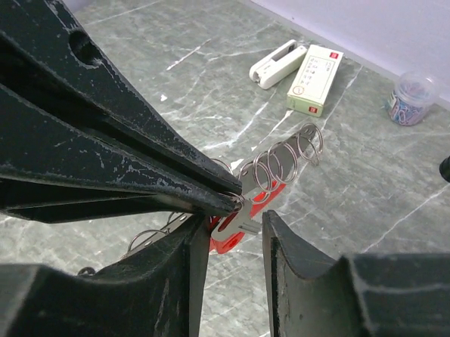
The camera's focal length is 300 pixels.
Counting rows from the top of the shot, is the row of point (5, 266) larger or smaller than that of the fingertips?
The row number is larger for point (5, 266).
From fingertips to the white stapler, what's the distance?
Something like 40.0 centimeters.
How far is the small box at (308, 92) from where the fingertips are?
Around 33.7 centimeters to the small box.
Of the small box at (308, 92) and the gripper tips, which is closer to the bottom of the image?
The gripper tips are closer to the bottom edge than the small box at (308, 92).
